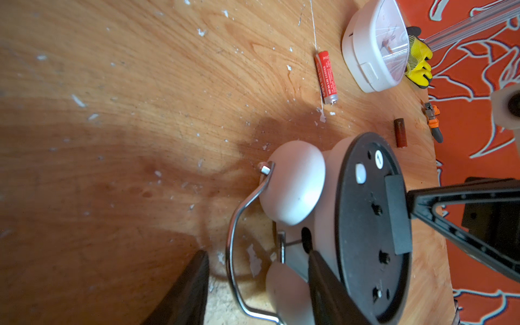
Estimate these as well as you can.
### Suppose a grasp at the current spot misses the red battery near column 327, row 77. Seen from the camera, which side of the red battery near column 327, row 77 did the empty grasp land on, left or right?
left

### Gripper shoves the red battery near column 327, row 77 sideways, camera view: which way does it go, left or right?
right

